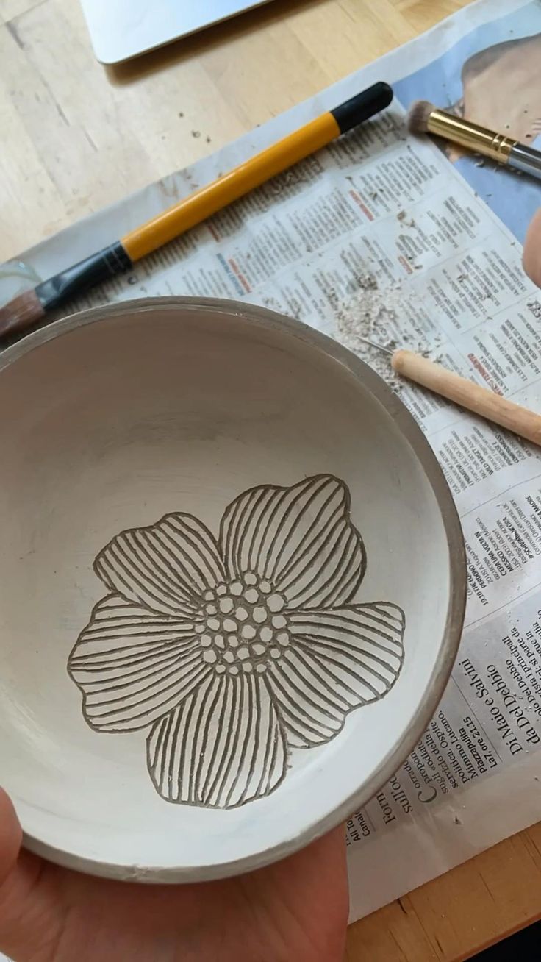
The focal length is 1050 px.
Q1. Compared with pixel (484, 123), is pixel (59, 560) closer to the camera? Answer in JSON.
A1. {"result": true}

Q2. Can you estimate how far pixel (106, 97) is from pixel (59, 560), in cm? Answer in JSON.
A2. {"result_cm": 18.7}

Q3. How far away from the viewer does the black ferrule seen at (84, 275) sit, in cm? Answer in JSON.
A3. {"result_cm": 37.1}

